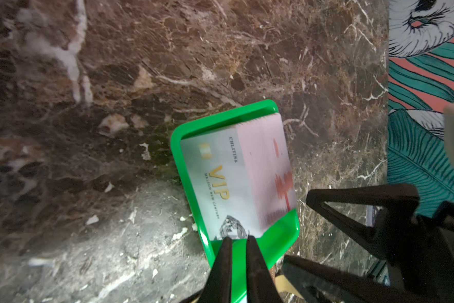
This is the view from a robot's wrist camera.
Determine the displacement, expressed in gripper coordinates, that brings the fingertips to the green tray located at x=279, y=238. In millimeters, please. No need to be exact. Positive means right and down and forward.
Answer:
[43, 64, 53]
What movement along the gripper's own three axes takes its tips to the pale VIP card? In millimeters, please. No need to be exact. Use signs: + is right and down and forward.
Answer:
[2, -20, 47]
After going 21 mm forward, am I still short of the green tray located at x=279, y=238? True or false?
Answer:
True.
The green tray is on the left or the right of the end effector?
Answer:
right
